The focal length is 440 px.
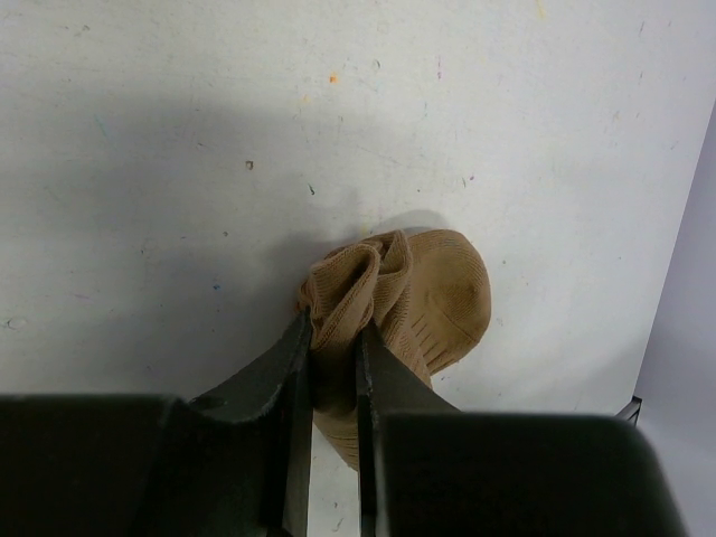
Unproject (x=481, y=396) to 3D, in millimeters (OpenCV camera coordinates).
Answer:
(82, 82, 286)

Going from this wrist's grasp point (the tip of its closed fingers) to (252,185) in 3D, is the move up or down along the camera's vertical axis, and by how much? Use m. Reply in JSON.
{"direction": "up", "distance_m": 0.045}

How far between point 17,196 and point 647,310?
0.62m

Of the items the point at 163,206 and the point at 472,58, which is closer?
the point at 163,206

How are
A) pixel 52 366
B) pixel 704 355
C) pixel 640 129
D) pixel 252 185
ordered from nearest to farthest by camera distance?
1. pixel 52 366
2. pixel 252 185
3. pixel 640 129
4. pixel 704 355

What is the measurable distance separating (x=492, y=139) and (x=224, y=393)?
193mm

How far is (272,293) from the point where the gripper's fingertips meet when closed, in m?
0.03

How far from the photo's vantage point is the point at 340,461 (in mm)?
205

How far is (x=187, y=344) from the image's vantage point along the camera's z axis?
139mm

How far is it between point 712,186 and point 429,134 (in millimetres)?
547

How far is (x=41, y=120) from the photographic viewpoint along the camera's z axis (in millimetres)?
100

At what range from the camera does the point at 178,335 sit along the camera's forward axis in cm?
13.6

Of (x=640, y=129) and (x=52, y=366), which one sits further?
(x=640, y=129)

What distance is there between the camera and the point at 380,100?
16.7cm

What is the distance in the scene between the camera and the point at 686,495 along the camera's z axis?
610 mm

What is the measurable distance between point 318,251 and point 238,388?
0.286 feet

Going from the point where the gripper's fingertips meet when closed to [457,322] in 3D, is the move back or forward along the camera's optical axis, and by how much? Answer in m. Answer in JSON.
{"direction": "forward", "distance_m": 0.058}

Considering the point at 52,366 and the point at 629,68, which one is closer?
the point at 52,366

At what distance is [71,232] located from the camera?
11.0 centimetres

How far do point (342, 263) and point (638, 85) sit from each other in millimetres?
330

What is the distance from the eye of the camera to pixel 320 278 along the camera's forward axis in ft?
0.47

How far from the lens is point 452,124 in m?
0.20

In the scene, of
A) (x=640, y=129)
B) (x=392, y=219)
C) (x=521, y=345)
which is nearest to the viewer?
(x=392, y=219)

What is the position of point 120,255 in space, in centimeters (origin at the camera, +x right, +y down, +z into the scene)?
(-6.4, -0.4, 11.9)

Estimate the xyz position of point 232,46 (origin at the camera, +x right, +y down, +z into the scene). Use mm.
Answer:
(-36, -65, 125)

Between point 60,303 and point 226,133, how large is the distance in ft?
0.21

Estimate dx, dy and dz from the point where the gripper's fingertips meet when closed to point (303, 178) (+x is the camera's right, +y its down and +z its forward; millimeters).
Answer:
(-12, -50, 3)
